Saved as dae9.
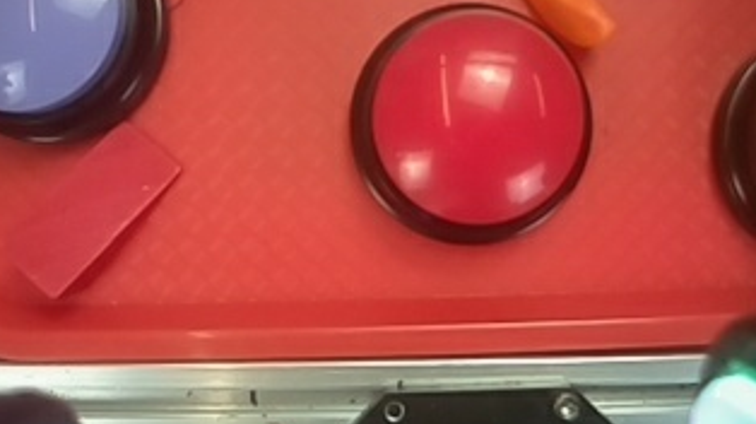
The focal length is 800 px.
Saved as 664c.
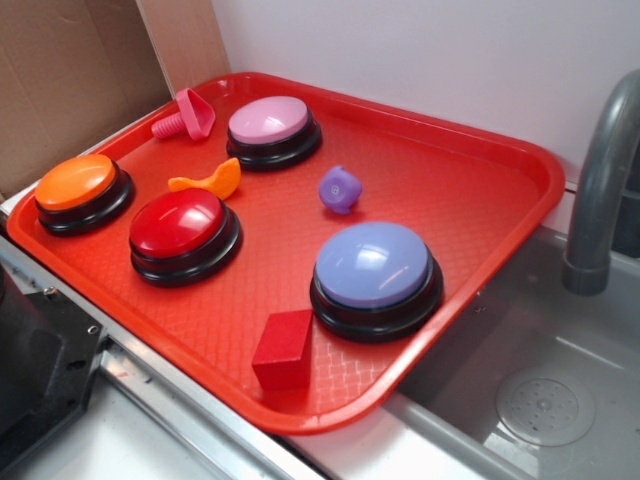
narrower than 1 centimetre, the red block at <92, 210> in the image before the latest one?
no
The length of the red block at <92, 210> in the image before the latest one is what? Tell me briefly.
6.9 centimetres or so.
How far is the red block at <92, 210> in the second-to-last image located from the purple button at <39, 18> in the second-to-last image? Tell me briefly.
That's roughly 7.2 centimetres.
